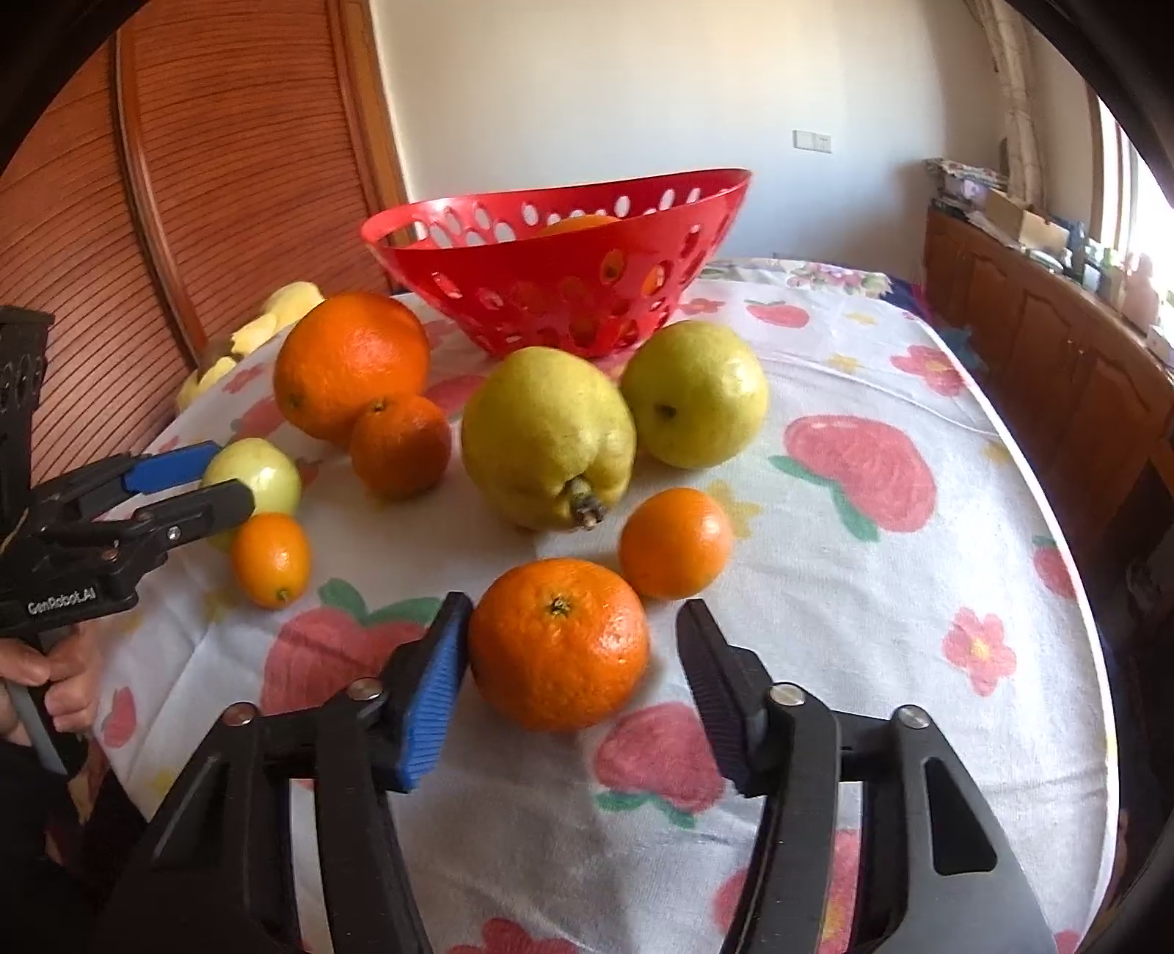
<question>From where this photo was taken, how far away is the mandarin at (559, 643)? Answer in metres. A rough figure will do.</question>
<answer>Approximately 0.09 metres.</answer>
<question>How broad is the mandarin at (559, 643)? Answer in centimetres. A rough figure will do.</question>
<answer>Approximately 4 centimetres.</answer>
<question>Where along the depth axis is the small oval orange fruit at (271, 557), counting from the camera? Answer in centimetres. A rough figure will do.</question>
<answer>Approximately 14 centimetres.</answer>
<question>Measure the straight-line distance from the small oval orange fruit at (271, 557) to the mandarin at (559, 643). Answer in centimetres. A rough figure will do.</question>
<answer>Approximately 12 centimetres.</answer>
